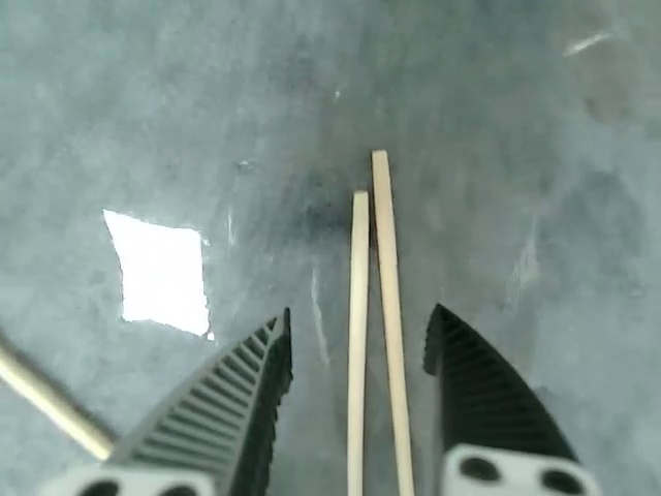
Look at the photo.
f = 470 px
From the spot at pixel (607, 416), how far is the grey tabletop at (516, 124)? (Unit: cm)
12.2 centimeters

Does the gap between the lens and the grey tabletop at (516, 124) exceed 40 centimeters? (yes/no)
No

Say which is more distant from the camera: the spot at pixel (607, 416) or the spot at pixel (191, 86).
The spot at pixel (607, 416)

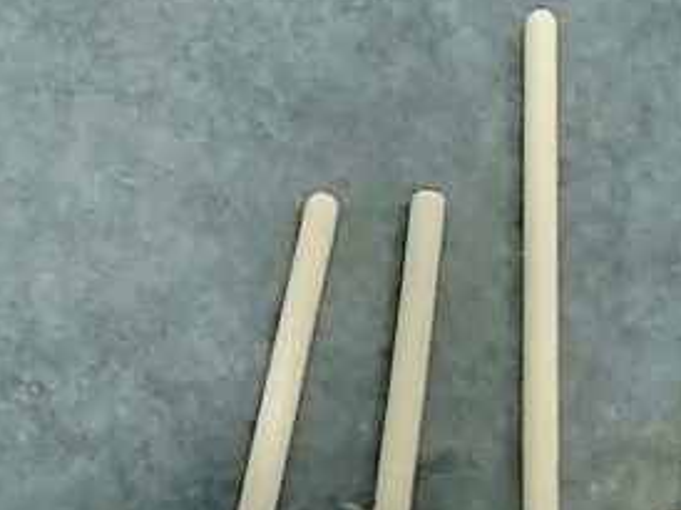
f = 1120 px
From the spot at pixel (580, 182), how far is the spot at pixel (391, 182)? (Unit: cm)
3.6 centimeters

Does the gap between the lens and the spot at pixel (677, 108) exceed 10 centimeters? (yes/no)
Yes

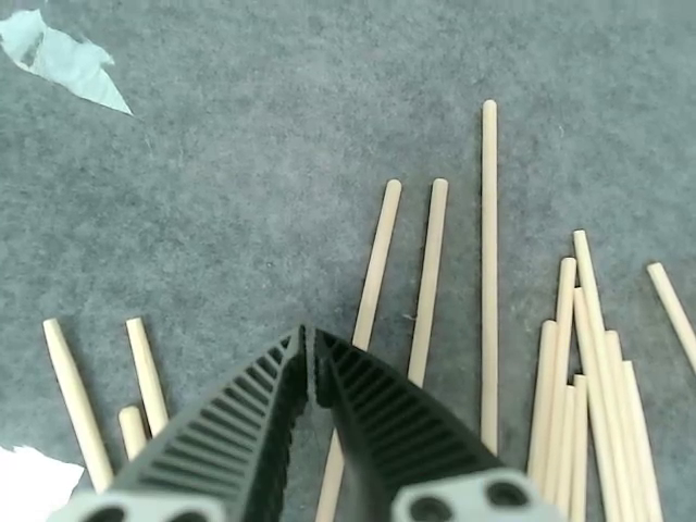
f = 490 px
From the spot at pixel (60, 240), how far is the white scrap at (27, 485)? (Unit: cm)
7.3 centimeters

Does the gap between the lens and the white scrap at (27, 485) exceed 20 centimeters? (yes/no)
No

